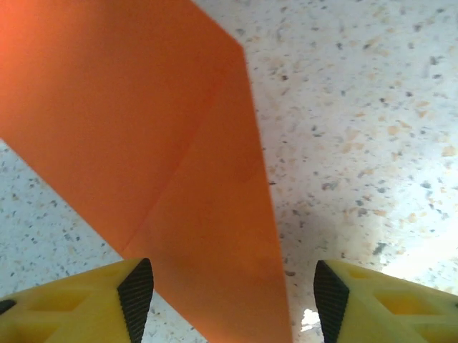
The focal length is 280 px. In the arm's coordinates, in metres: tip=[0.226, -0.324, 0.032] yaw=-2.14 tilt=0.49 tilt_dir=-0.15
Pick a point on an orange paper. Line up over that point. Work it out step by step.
Orange paper: pixel (126, 103)
Where the gripper would land: (243, 254)
Offset right in the picture: about -0.050 m
Offset up in the picture: about 0.063 m
Picture right, in the arm's axes = (cos(yaw), sin(yaw)) = (cos(-2.14), sin(-2.14)) = (-0.539, -0.842)
Picture up, in the arm's axes = (-sin(yaw), cos(yaw)) = (0.842, -0.539)
Move = offset right * picture right + offset up * picture up = -0.050 * (-0.539, -0.842) + 0.063 * (0.842, -0.539) = (0.080, 0.008) m
Target = tip + move = (0.226, -0.324) + (0.080, 0.008) = (0.306, -0.316) m
Length of the move = sqrt(0.080^2 + 0.008^2) = 0.080 m
Lined up before moving (within 0.02 m)? 0.080 >= 0.02, so no
